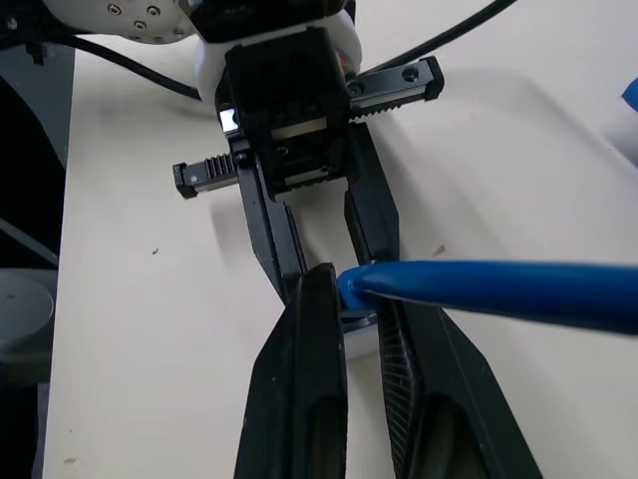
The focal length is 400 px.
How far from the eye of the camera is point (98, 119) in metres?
0.23

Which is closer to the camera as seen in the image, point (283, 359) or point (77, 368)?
point (283, 359)

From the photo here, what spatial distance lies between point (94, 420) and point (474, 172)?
19.5 cm

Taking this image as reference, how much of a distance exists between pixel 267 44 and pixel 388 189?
0.201 feet

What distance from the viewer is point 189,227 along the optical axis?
0.18 metres

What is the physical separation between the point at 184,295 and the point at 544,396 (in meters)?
0.14

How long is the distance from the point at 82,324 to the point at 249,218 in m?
0.10

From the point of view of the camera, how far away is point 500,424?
0.06m

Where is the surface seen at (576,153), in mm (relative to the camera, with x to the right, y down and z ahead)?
(128, -42, 189)

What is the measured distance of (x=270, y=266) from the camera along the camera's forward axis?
0.12 meters

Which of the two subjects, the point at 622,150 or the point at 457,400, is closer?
the point at 457,400

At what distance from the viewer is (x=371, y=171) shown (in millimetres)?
132

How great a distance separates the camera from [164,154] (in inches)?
8.19

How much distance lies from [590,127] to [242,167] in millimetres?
176

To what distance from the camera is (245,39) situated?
4.89 inches

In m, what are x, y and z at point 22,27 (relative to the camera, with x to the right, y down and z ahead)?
(-0.134, -0.097, 0.179)

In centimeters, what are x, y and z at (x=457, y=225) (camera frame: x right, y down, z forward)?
(6.5, -0.6, 17.7)

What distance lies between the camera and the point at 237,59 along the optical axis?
4.98 inches

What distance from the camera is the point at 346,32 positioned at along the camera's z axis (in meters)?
0.14

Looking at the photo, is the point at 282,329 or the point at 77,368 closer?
the point at 282,329

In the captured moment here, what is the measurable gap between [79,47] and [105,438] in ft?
0.62
